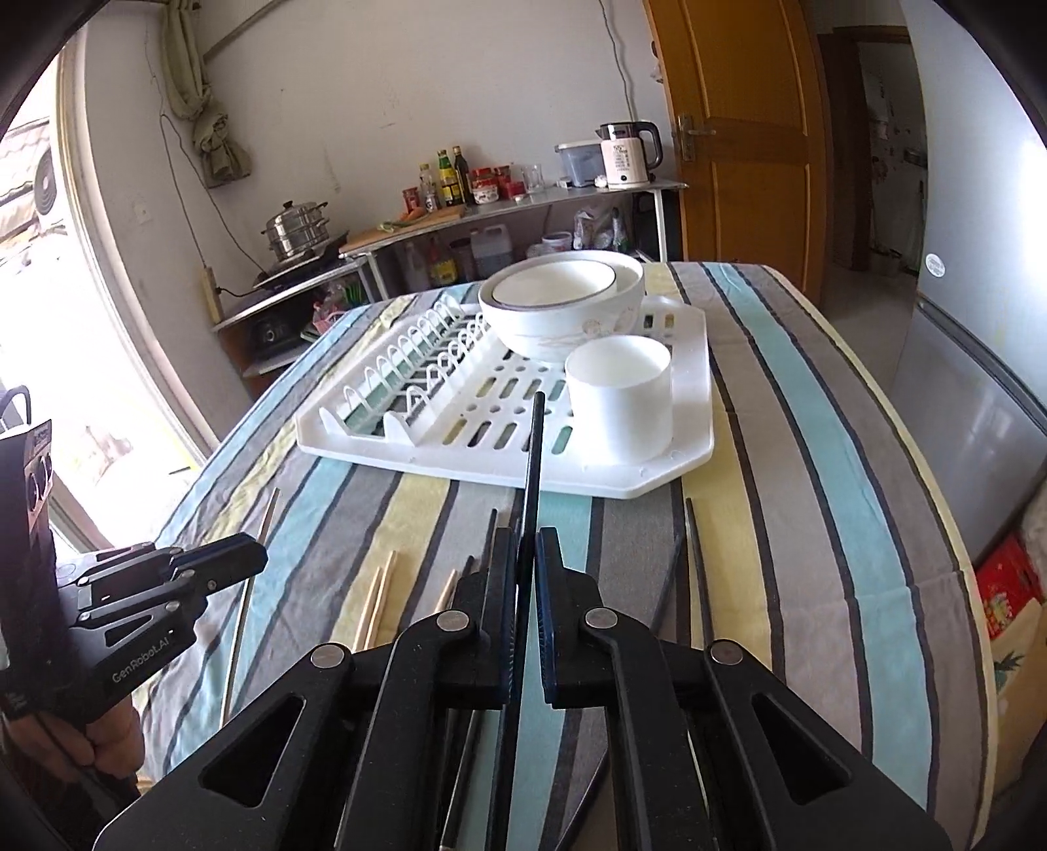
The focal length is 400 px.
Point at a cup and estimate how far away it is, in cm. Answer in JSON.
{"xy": [620, 423], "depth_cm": 23.6}
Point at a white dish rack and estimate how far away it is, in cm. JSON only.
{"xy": [438, 400], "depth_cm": 35.0}
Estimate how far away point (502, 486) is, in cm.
28.1
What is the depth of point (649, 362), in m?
0.26
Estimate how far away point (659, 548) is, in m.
0.22
